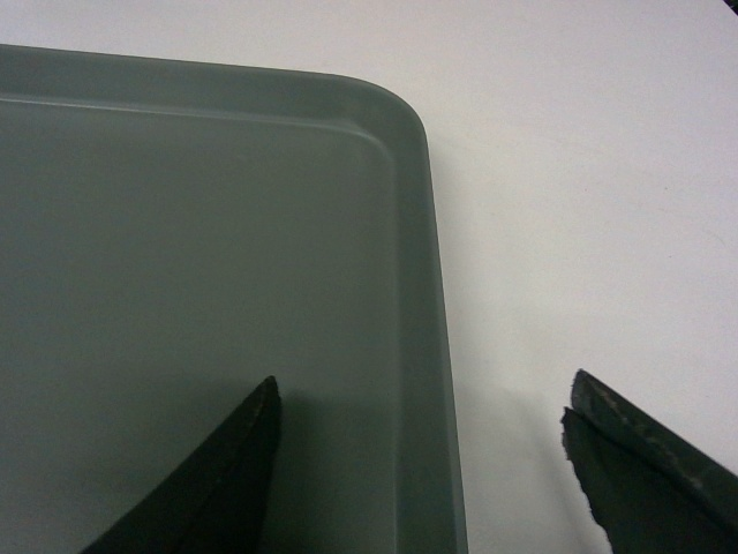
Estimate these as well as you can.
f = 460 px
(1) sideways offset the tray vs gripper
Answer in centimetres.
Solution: left 6 centimeters
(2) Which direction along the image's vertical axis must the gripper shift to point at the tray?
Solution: up
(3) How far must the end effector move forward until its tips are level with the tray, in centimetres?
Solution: about 5 centimeters
